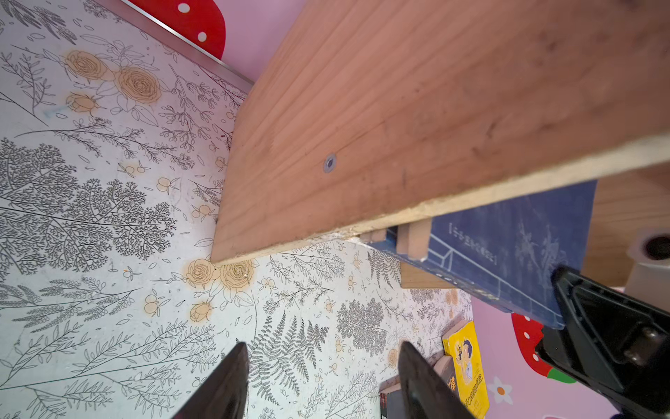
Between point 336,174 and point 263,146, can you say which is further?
point 263,146

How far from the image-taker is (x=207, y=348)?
0.249m

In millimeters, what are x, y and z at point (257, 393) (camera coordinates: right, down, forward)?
(-80, 191, 273)

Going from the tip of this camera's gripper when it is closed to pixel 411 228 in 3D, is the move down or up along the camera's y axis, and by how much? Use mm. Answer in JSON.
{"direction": "up", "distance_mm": 46}

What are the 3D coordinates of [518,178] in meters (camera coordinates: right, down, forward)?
(0.050, -0.010, 0.061)

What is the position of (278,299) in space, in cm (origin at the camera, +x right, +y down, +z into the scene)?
(-6.4, 10.2, 31.1)

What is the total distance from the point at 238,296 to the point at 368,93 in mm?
254

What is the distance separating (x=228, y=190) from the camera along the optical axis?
0.270 m

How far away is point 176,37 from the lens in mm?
295

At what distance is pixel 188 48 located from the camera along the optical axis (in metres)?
0.303

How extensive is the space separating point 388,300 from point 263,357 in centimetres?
26.1

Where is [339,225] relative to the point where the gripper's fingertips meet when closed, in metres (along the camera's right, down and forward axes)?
(0.006, -0.047, 0.015)

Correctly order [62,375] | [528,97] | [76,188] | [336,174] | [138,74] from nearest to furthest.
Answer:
[528,97] → [336,174] → [62,375] → [76,188] → [138,74]

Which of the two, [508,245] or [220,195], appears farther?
[220,195]

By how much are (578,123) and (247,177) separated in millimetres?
221

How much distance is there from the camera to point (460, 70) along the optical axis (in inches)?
3.12

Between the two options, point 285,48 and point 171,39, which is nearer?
point 285,48

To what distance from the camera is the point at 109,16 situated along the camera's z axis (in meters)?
0.252

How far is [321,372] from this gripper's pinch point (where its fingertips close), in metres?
0.283

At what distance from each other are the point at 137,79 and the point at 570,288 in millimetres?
433

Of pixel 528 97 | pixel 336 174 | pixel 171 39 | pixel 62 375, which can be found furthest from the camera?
pixel 171 39

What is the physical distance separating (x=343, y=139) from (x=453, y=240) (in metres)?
0.069

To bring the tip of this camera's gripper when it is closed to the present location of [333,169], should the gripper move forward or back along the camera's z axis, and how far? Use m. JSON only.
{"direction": "forward", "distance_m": 0.028}

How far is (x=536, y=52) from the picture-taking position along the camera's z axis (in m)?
0.063

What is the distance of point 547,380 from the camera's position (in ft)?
1.943

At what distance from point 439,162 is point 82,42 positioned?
1.155 ft

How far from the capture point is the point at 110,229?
0.219 meters
